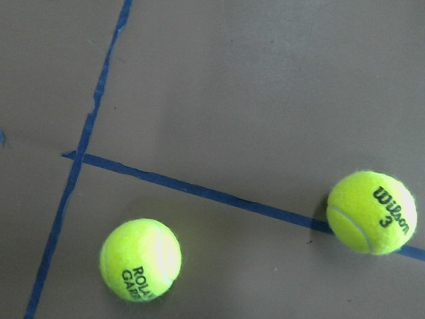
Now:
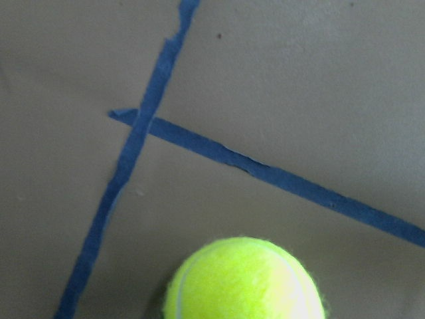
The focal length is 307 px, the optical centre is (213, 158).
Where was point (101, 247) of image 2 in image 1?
[62, 227]
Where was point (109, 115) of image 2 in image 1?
[61, 155]
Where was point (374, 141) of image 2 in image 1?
[203, 152]
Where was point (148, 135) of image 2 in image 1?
[82, 163]
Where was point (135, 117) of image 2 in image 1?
[75, 155]
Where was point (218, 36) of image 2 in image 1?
[115, 108]
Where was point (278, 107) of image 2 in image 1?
[149, 140]
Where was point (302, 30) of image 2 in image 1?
[158, 100]
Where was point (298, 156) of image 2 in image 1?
[163, 165]
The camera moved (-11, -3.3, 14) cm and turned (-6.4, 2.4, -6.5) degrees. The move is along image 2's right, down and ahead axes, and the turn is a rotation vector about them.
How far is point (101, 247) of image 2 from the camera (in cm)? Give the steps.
Same point in image 1: (62, 227)
Lens distortion: small
With the camera's turn undone = (62, 227) rotated by (6.4, -2.4, 6.5) degrees = (43, 175)
Disparity in y = 175 - 247 = -72 px
Pixels from centre = 175 - 158 = 17 px
Depth = (focal length × move down - pixels from centre × move ahead) / disparity = (307 × (-3.3) - 17 × 14) / (-72) = (-1013.1 - 238) / (-72) = -1251.1 / (-72) = 17.4 cm
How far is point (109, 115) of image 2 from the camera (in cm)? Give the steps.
Same point in image 1: (61, 155)
Lens distortion: small
With the camera's turn undone = (61, 155) rotated by (6.4, -2.4, 6.5) degrees = (46, 102)
Disparity in x = 46 - 109 = -63 px
Pixels from centre = 46 - 213 = -167 px
Depth = (focal length × move right - pixels from centre × move ahead) / disparity = (307 × (-11) - (-167) × 14) / (-63) = (-3377 - (-2338)) / (-63) = -1039 / (-63) = 16.5 cm
